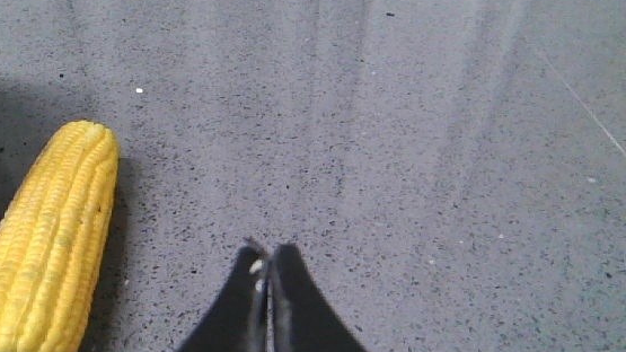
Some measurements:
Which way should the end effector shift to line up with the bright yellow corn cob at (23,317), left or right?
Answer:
left
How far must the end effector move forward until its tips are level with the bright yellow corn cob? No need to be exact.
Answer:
3 inches
